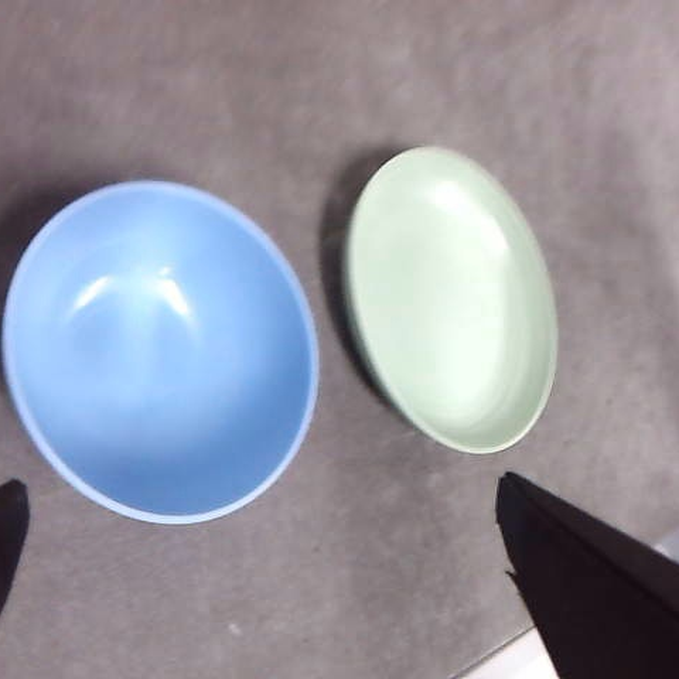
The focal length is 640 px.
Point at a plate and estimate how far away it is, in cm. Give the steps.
Location: (451, 299)
Endpoints: (400, 154), (499, 450)
Apparent size = √((499 - 400)² + (450 - 154)²) = 312 px
True size ≈ 19.8 cm
Distance from the camera = focal length × true size / apparent size = 640 × 19.8 / 312 = 40.6 cm
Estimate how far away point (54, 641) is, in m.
0.261
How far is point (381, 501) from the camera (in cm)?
37.6
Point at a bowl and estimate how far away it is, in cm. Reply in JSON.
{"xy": [160, 350], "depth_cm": 30.7}
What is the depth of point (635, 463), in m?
0.554
